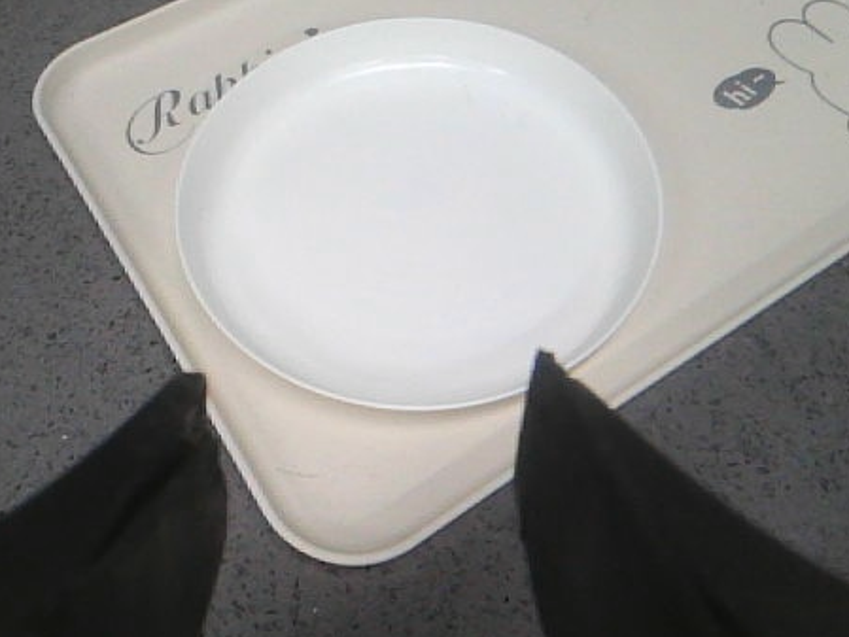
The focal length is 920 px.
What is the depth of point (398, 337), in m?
0.34
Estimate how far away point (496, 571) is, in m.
0.29
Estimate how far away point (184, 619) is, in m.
0.10
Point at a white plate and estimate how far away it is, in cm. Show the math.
Pixel: (420, 201)
Opposite edges: (176, 214), (660, 214)
Size in the image = 660 - 176 = 484 px
Real size ≈ 18.2 cm
Distance from the camera = focal length * real size / size in the image = 920 * 18.2 / 484 = 34.6 cm
